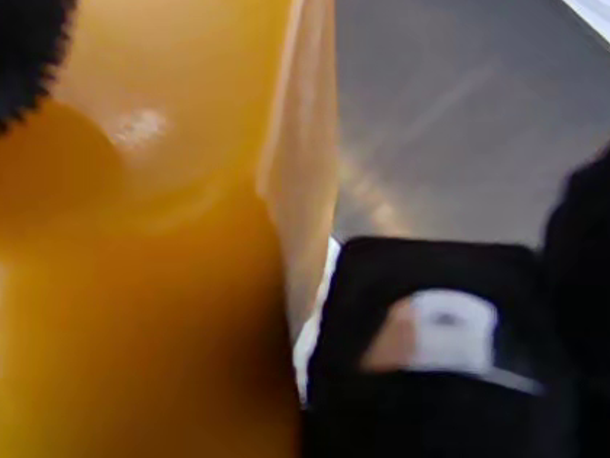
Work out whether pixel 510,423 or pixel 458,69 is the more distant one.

Pixel 458,69.

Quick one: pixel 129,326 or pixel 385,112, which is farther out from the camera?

Pixel 385,112.

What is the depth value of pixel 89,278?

0.072m.

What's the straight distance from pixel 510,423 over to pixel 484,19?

0.433m.

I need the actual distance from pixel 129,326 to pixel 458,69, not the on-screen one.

0.431m.

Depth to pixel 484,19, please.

0.480m.

